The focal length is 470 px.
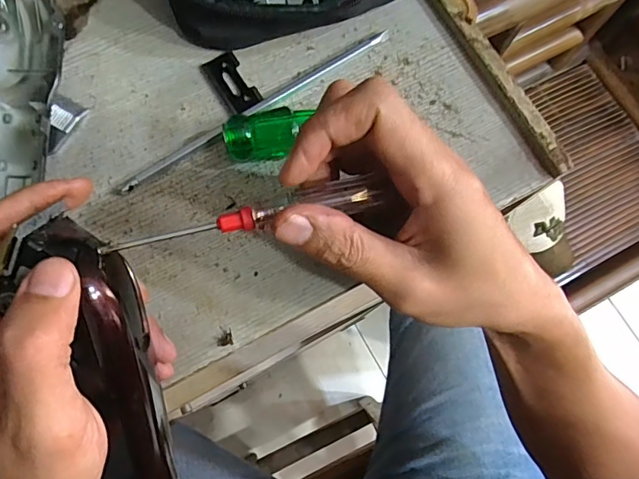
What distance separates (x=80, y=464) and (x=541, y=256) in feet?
2.734

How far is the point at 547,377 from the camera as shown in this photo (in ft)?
0.911

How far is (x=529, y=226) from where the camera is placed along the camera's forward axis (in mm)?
807

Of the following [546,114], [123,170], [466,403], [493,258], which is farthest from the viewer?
[546,114]

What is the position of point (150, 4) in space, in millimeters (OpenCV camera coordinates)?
(-109, -151, 302)

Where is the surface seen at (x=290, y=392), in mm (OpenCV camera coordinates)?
(-69, 366, 1105)

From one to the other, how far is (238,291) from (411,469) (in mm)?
383

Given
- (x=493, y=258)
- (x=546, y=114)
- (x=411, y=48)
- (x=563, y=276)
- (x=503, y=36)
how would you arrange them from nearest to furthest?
(x=493, y=258)
(x=411, y=48)
(x=503, y=36)
(x=563, y=276)
(x=546, y=114)

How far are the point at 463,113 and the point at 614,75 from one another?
927 millimetres

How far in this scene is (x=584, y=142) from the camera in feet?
3.138

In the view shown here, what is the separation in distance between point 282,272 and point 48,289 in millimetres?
124

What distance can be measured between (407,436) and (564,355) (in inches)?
13.35

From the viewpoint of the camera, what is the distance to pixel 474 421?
54.1 cm

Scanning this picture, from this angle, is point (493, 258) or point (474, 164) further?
point (474, 164)

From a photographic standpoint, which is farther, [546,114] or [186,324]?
[546,114]

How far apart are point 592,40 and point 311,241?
3.483 ft

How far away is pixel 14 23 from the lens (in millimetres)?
274

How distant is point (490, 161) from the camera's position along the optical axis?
28.6 centimetres

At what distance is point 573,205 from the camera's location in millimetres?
972

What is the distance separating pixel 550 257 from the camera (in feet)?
2.802

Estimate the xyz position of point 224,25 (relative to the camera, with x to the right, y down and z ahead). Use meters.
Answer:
(-0.056, -0.125, 0.275)

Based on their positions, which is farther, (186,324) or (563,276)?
(563,276)

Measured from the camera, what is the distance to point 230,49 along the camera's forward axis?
11.46 inches
